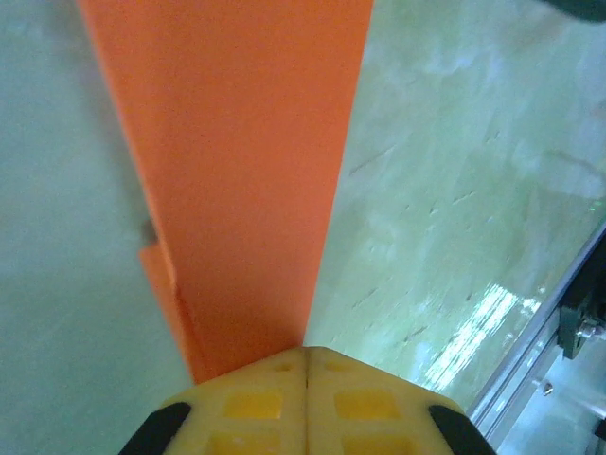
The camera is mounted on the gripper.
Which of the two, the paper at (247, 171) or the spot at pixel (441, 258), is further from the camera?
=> The spot at pixel (441, 258)
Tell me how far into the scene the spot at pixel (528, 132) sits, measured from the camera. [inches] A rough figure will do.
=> 5 in
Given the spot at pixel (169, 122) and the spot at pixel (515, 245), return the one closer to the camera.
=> The spot at pixel (169, 122)
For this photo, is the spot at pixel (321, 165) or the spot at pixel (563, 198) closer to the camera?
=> The spot at pixel (321, 165)
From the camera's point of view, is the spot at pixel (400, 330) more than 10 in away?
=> No
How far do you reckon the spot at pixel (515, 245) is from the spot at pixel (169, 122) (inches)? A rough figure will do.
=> 6 in
